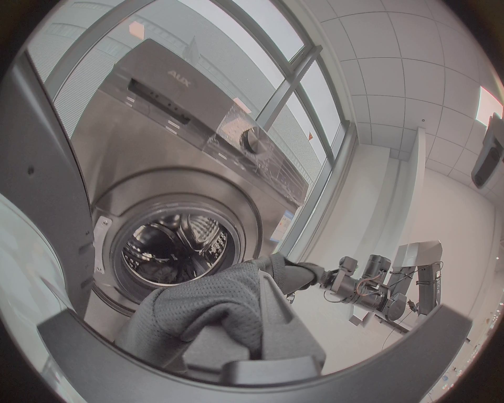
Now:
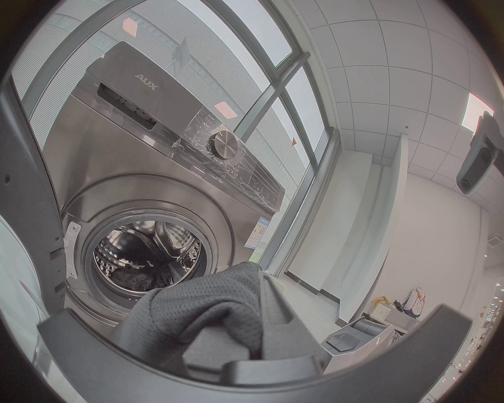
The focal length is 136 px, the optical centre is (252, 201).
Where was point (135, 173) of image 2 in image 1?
[170, 167]
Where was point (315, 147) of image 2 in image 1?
[332, 142]
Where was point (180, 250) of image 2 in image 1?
[203, 244]
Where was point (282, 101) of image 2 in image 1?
[297, 96]
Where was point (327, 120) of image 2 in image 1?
[343, 114]
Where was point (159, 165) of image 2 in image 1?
[194, 159]
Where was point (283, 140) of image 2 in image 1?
[297, 136]
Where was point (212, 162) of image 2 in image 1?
[245, 156]
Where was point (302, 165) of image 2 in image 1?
[318, 161]
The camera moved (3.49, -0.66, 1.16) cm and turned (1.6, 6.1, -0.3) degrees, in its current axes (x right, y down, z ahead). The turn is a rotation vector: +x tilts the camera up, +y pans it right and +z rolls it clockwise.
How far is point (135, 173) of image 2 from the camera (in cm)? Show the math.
Match in image 1: (170, 167)
Lens distortion: too large to triangulate
Estimated depth ≈ 18.2 cm
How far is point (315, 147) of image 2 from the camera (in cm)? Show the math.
Match in image 1: (332, 142)
Lens distortion: too large to triangulate
Estimated depth ≈ 223.3 cm
